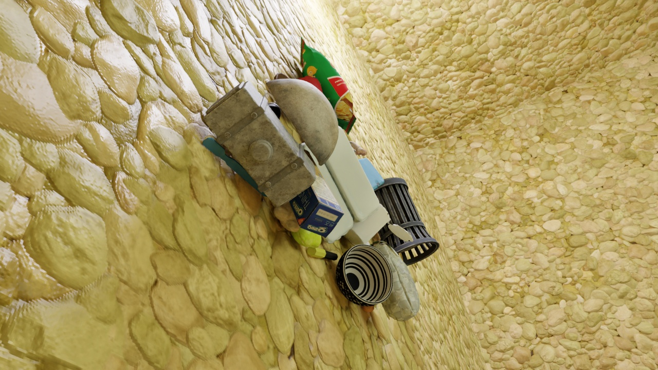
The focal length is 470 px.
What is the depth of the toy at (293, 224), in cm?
80.8
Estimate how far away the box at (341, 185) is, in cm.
97.6
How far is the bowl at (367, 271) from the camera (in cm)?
93.9
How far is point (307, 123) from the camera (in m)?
0.817
